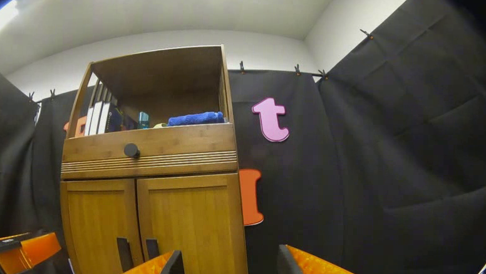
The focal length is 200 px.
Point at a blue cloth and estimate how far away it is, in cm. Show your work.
Position in the image: (213, 116)
Opposite edges: (168, 120), (223, 116)
Span in the image = √((223 - 168)² + (120 - 116)²) = 55 px
Actual span ≈ 17.9 cm
Distance = focal length × actual span / span in the image = 200 × 17.9 / 55 = 65.1 cm
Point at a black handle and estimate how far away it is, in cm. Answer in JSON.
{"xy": [124, 248], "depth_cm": 46.8}
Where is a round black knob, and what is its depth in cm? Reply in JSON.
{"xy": [132, 151], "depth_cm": 51.4}
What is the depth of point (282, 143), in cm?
103.3
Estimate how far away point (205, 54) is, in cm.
78.9
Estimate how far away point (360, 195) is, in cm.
85.1
